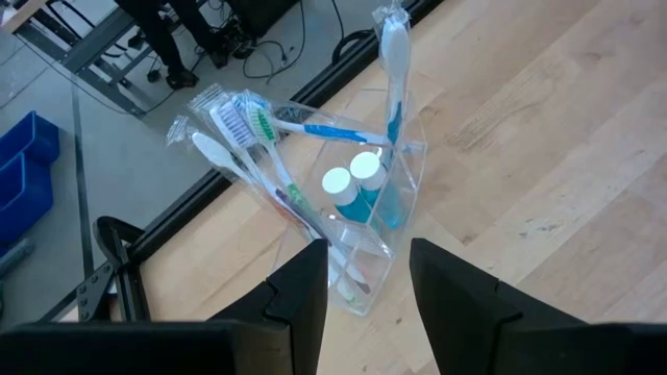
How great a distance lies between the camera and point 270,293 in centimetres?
6.9

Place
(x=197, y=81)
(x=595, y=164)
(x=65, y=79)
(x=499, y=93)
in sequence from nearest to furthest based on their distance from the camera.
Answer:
(x=595, y=164) → (x=499, y=93) → (x=197, y=81) → (x=65, y=79)

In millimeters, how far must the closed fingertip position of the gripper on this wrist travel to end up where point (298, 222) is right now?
143

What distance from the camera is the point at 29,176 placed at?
243.4 centimetres

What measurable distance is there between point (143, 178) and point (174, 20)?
1114 mm

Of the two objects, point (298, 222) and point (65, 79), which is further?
point (65, 79)

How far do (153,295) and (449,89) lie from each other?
41.3cm

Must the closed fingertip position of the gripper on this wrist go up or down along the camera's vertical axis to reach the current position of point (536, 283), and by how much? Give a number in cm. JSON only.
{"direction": "down", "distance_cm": 5.0}

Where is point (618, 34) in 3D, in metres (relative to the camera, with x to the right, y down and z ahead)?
(0.263, -0.145, 0.311)

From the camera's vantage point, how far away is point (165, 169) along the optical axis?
79.79 inches

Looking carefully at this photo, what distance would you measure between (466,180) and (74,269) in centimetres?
238.3

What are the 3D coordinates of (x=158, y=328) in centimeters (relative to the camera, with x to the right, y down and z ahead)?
(-1.9, 1.5, 3.6)

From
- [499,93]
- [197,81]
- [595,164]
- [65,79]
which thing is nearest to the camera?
[595,164]

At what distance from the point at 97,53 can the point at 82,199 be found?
0.963 meters

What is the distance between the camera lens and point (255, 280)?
34.9cm

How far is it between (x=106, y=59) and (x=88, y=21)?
25.6 cm

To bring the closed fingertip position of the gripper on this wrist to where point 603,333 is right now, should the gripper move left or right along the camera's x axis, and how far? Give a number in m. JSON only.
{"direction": "right", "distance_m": 0.020}

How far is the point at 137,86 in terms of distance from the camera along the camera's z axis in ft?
8.836

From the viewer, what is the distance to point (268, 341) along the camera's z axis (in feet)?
0.154

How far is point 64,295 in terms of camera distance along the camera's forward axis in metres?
1.887

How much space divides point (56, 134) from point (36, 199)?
832 millimetres

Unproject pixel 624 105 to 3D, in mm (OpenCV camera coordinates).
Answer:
(242, -72, 281)

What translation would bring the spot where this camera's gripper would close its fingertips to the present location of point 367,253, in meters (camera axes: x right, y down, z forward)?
(0.017, 0.036, 0.186)

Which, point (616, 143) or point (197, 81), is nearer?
point (616, 143)

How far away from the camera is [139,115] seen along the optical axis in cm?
246.9

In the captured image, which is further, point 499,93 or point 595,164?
point 499,93

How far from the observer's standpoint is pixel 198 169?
1.888 m
